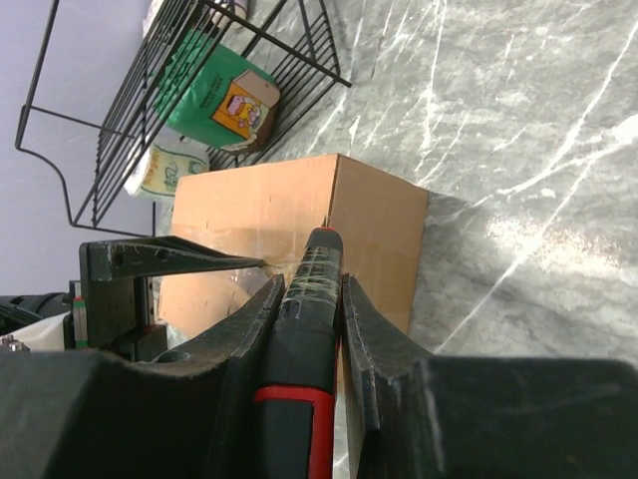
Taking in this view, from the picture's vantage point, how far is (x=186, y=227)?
1.342 feet

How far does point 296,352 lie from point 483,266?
0.694ft

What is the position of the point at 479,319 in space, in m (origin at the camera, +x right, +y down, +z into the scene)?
(0.106, 0.057, 0.271)

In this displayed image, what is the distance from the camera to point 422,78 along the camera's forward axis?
0.34 metres

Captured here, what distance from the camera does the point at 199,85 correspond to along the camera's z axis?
0.41m

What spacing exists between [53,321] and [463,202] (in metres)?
0.28

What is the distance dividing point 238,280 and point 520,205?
0.714 feet

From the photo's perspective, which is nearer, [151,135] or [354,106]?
[354,106]

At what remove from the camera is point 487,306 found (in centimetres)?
26.8

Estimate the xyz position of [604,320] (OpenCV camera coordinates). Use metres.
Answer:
(0.156, 0.047, 0.218)

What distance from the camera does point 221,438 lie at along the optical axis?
6.4cm

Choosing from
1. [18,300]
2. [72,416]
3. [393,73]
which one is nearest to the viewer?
[72,416]

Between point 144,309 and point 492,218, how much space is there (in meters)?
0.27

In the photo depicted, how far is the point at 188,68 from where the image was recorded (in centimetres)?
38.4

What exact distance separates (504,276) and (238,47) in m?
0.56

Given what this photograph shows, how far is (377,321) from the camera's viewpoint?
10.4 centimetres

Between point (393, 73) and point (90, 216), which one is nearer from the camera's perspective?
point (393, 73)

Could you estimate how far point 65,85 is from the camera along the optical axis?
0.68 meters

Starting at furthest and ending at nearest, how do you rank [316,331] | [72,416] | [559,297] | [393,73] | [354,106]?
[354,106] → [393,73] → [559,297] → [316,331] → [72,416]

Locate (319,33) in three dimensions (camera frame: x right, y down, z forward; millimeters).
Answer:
(-9, -243, 465)

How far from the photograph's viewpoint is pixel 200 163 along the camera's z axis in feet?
1.96

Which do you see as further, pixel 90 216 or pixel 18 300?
pixel 90 216

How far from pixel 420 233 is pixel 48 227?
0.71m
